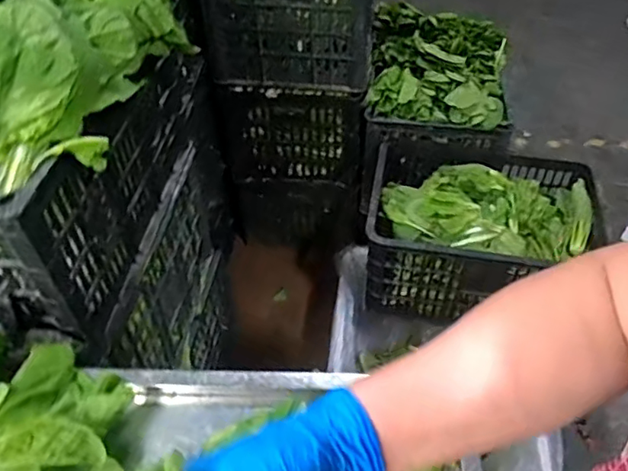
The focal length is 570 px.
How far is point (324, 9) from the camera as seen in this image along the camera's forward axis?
1127 millimetres

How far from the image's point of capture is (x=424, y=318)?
127.6 centimetres

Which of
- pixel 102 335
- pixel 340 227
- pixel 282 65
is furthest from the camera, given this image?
pixel 340 227

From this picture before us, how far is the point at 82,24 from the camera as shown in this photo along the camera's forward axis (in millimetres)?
650

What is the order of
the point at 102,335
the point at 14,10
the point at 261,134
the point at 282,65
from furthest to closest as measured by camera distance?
the point at 261,134 > the point at 282,65 > the point at 102,335 > the point at 14,10

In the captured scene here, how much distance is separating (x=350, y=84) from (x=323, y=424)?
1049 mm

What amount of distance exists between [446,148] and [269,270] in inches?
23.48

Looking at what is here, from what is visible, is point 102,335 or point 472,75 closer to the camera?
point 102,335

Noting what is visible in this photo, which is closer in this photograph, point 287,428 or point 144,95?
point 287,428

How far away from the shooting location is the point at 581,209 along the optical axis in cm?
118.0

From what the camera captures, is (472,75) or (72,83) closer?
(72,83)

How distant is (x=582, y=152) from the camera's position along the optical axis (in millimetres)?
2082

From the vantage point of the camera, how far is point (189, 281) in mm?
1158

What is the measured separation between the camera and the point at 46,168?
609mm

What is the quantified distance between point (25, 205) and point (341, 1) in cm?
76.1

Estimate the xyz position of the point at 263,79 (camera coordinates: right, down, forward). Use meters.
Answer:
(-0.111, -0.345, 1.265)

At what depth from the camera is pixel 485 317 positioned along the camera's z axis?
36.3cm

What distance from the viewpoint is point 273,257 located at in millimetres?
1608

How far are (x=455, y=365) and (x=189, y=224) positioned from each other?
2.795 ft

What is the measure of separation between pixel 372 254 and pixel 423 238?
118 millimetres

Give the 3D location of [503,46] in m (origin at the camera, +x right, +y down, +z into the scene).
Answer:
(0.481, -0.479, 1.410)

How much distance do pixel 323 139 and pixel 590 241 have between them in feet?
2.111

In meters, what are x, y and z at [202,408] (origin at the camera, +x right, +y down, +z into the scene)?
(-0.123, 0.193, 0.639)
